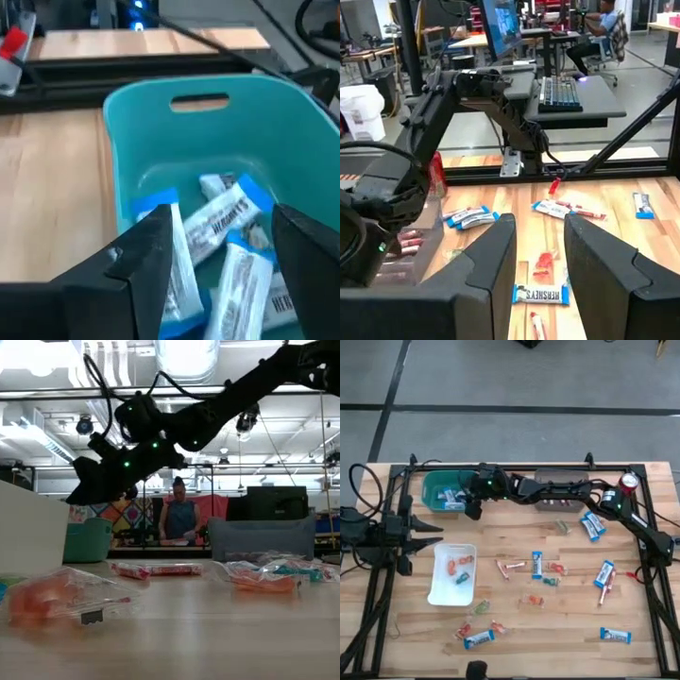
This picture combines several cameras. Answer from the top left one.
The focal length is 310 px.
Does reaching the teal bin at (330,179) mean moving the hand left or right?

right

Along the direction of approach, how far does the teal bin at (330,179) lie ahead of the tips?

9.1 cm

